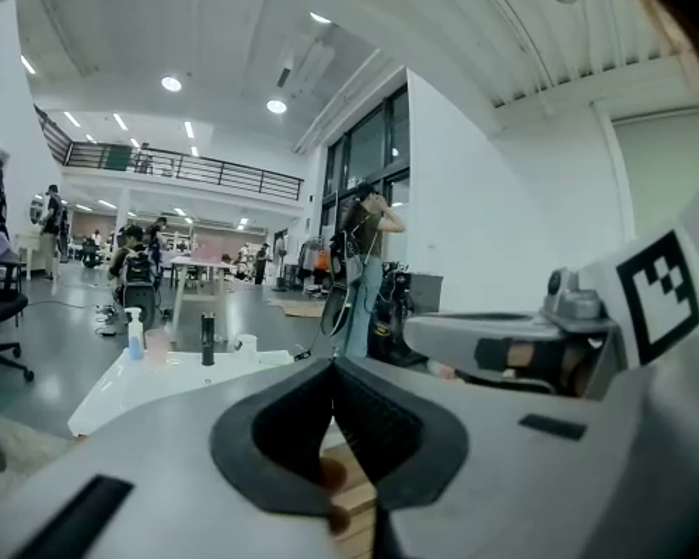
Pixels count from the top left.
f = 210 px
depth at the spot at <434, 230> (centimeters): 249
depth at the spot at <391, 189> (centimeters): 360
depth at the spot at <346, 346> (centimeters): 183
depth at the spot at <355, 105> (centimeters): 385
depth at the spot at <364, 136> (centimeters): 434
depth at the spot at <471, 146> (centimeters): 199
